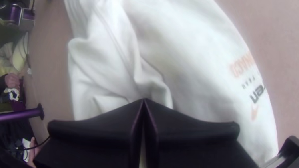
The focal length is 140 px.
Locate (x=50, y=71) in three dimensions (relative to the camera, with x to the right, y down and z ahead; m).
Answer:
(-0.227, -0.022, 0.255)

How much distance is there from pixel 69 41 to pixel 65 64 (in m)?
0.044

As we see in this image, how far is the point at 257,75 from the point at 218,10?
0.067 metres

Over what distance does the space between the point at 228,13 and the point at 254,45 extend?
0.118 ft

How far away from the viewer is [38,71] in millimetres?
309

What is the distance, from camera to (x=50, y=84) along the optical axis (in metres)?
0.265

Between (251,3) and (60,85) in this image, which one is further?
(60,85)

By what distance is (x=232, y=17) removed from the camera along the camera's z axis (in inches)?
3.61

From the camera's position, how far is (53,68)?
245 millimetres

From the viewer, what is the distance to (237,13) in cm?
8.9

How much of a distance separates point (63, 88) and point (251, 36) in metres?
0.296

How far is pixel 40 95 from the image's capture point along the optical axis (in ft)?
1.061

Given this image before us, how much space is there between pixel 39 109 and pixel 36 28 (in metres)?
0.265

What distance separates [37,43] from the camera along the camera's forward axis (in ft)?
1.006

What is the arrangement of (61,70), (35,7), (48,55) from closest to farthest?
(61,70)
(48,55)
(35,7)

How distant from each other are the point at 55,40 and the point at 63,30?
44 mm

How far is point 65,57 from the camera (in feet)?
0.699

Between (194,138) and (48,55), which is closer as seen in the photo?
(194,138)

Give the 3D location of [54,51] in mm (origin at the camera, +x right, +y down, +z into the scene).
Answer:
(-201, -63, 236)

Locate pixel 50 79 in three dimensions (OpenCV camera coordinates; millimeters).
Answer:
(-227, -2, 259)

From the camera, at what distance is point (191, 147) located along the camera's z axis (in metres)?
0.041

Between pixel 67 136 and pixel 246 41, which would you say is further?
pixel 246 41

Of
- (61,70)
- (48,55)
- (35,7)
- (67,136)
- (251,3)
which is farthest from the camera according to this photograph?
(35,7)
